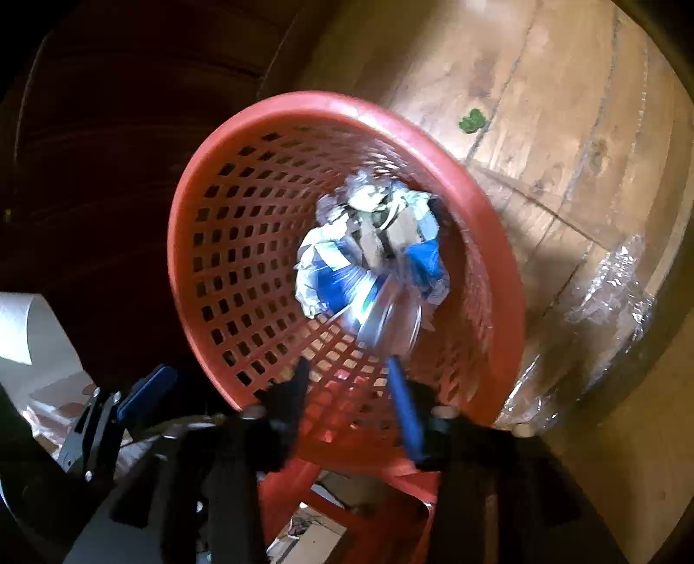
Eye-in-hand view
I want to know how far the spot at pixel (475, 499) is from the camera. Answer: 45 mm
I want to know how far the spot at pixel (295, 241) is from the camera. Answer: 321 mm
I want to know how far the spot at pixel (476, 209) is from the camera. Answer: 93 mm
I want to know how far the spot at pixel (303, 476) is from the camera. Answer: 338 mm
